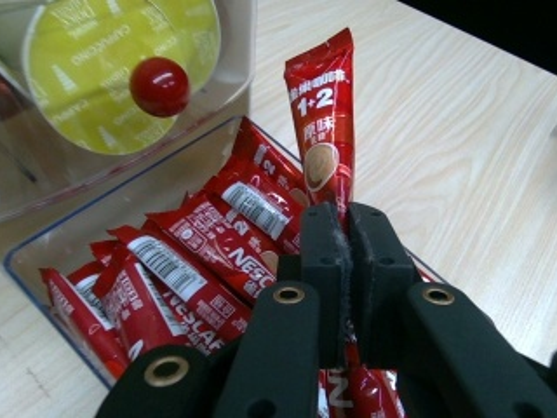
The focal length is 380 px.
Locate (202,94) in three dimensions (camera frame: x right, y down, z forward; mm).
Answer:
(-32, -49, 164)

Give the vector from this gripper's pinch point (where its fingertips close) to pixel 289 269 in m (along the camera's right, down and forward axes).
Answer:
(-0.015, 0.007, -0.023)

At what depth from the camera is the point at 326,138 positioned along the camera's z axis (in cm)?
11.4

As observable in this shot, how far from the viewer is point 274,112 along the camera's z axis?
328 mm

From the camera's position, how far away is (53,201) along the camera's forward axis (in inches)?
5.55

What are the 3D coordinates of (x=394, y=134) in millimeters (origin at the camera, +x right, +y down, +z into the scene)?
(101, -65, 324)

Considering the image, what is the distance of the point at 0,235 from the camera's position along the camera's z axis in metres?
0.13

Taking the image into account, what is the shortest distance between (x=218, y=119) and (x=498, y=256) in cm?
21.0

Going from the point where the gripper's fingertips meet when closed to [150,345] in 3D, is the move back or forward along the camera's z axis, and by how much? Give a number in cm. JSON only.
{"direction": "forward", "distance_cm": 2.1}

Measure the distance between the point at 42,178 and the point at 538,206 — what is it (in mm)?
326

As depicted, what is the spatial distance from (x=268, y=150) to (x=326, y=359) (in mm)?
125

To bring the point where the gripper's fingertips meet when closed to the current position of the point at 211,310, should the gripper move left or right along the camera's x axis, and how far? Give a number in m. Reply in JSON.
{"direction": "left", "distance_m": 0.044}

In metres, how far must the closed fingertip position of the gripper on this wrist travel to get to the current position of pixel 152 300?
0.07

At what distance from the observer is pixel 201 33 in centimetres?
14.0

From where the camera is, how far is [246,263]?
165 mm

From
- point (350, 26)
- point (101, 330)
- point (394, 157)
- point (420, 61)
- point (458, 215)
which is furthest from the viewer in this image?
point (350, 26)

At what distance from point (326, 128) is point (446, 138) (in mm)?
254

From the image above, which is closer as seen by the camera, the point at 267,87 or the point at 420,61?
the point at 267,87

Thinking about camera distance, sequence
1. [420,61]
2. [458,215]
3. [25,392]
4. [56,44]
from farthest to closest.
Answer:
[420,61]
[458,215]
[25,392]
[56,44]

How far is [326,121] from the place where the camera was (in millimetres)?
116

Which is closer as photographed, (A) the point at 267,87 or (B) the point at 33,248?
(B) the point at 33,248

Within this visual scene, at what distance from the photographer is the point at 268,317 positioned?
0.07 m

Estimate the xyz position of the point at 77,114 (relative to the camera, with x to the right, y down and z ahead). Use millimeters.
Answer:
(-62, -30, 122)

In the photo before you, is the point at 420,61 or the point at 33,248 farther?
the point at 420,61

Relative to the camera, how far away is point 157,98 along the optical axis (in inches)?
4.44

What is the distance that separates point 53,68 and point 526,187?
32.9 centimetres

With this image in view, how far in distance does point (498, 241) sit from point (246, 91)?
0.681 ft
